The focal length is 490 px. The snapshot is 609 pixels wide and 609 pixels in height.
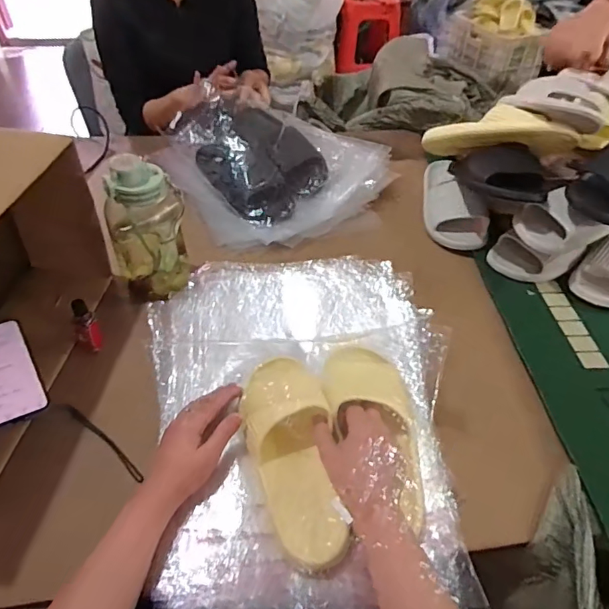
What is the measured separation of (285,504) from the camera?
0.53 m

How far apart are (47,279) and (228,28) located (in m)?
0.81

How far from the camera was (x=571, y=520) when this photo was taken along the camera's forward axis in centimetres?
54.6

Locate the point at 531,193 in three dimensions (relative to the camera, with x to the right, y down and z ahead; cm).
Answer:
(36.7, -17.9, 78.6)

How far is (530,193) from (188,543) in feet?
2.32

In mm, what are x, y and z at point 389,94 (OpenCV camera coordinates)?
(213, -526, 1218)

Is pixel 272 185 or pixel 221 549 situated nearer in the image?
pixel 221 549

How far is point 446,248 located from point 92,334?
1.985 feet

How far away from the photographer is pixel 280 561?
503 mm

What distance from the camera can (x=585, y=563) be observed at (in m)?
0.51

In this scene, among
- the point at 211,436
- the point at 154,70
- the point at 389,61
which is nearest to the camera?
the point at 211,436

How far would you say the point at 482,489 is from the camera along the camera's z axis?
2.148 feet

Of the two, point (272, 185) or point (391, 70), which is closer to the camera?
point (272, 185)

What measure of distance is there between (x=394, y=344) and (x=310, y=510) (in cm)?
25.7

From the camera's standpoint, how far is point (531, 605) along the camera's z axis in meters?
0.56

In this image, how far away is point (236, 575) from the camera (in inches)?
19.39

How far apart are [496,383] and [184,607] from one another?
47.4 centimetres

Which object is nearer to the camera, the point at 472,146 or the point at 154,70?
the point at 472,146

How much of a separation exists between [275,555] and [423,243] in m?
0.58

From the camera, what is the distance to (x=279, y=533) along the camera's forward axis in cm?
51.7

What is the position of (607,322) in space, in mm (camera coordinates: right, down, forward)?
(469, 27, 754)

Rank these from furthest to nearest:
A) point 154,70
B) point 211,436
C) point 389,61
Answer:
point 389,61 → point 154,70 → point 211,436

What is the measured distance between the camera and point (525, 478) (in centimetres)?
64.1
